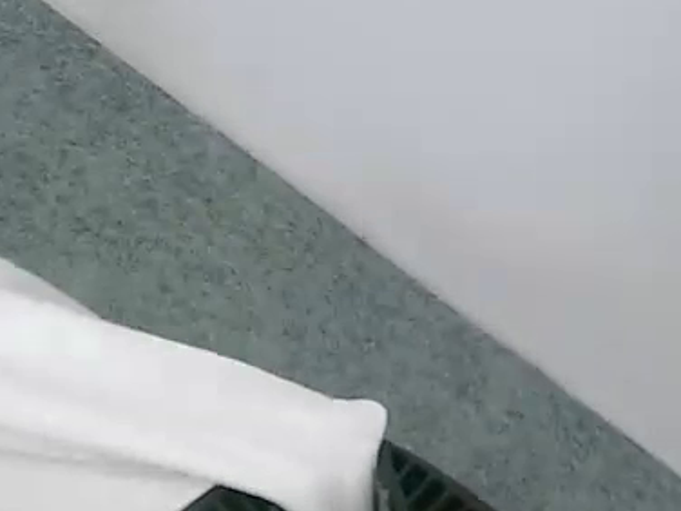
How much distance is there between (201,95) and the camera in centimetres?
50.7

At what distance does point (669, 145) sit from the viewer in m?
0.387

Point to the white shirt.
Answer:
(46,417)

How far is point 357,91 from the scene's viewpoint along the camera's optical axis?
1.500 feet

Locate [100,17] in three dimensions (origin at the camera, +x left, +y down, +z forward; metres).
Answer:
(0.139, -0.138, 0.507)

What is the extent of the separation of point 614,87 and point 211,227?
231 mm

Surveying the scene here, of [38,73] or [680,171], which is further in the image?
[38,73]

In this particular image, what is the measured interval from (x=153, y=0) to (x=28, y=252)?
0.161 metres

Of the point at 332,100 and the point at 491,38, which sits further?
the point at 332,100

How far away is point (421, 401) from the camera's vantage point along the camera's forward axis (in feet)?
1.528

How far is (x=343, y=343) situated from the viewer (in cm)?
46.7

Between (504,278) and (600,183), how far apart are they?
92 mm

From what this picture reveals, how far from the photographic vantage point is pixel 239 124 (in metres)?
0.510

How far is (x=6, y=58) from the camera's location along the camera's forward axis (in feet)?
1.586

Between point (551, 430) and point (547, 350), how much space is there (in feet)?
0.164

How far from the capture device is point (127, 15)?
49.8 centimetres

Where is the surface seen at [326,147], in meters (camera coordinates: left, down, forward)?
(0.008, -0.063, 0.490)
